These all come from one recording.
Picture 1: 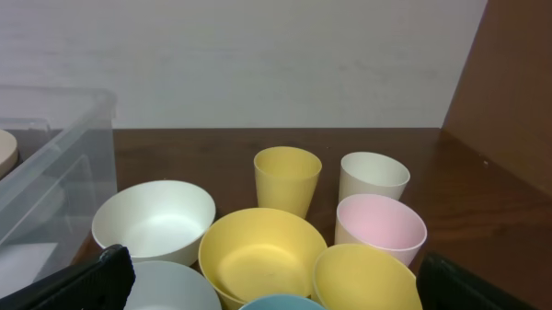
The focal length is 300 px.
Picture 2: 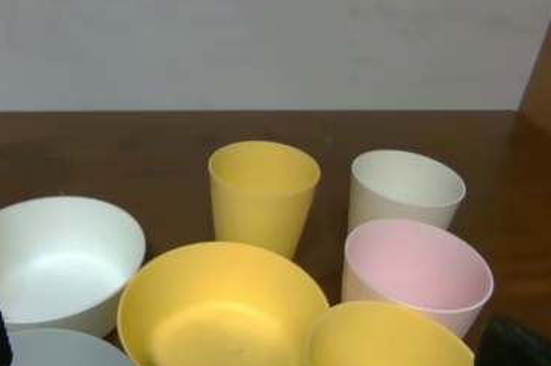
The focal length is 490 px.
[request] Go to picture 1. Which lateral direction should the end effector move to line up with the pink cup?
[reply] Right.
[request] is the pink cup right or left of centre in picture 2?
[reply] Right.
